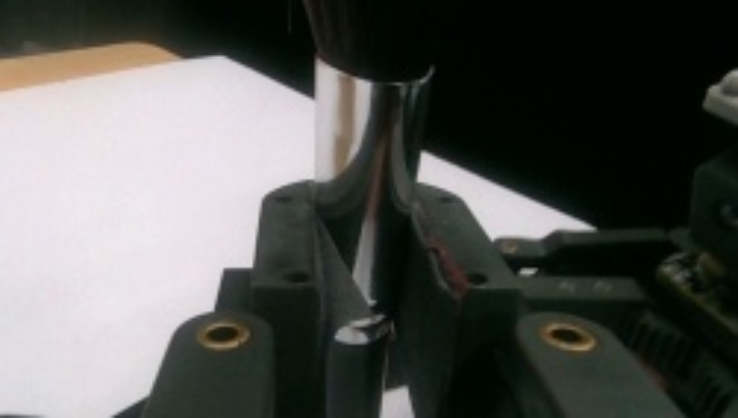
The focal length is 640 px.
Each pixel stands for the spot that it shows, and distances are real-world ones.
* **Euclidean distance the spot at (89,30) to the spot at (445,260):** 152.2 centimetres.
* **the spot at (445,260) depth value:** 8.4 centimetres.
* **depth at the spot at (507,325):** 7.9 centimetres.
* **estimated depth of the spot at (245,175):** 42.9 centimetres.
